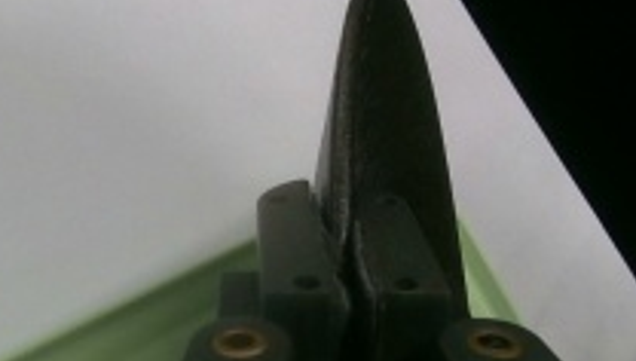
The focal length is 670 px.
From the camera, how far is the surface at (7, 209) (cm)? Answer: 22.0 cm
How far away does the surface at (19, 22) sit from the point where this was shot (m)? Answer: 0.257 m
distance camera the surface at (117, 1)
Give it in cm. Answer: 29.9 cm
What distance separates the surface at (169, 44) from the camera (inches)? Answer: 12.2 in
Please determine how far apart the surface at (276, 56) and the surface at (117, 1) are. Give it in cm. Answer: 9.6 cm
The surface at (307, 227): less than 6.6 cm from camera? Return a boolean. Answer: false
